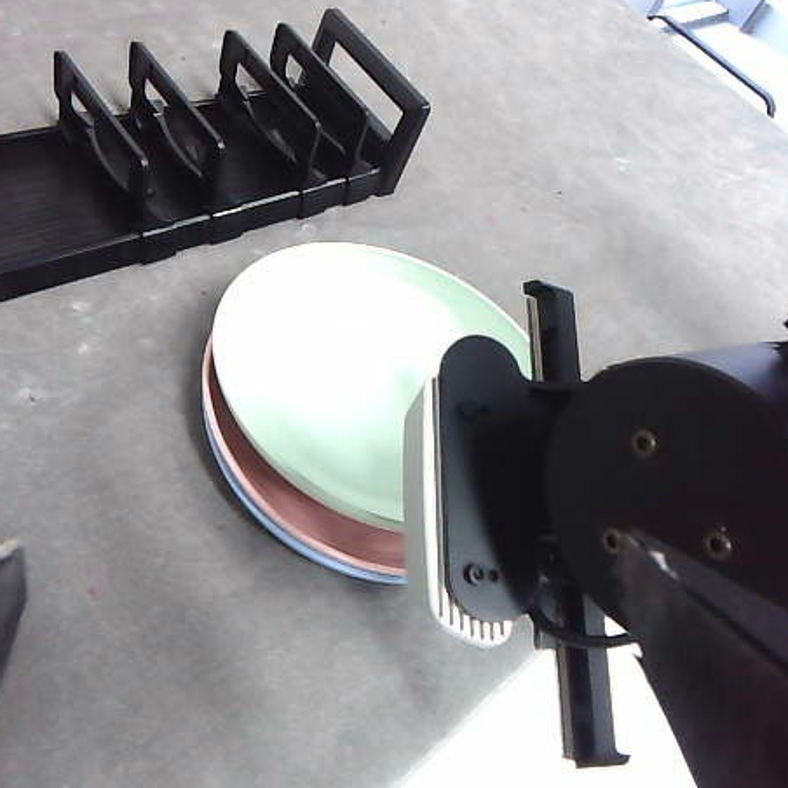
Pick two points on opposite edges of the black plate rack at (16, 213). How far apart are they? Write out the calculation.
Real size ≈ 13.3 cm
Edge pixels: (58, 52), (121, 267)
Apparent size = √((121 − 58)² + (267 − 52)²) = 224 px
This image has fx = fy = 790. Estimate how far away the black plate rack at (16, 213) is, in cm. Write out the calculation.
Distance = focal length × real size ÷ apparent size = 790 × 13.3 ÷ 224 = 46.9 cm
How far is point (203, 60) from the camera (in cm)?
64.3
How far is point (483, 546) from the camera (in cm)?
20.0
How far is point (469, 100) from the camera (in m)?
0.727
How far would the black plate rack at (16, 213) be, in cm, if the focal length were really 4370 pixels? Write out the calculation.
Distance = focal length × real size ÷ apparent size = 4370 × 13.3 ÷ 224 = 259.5 cm
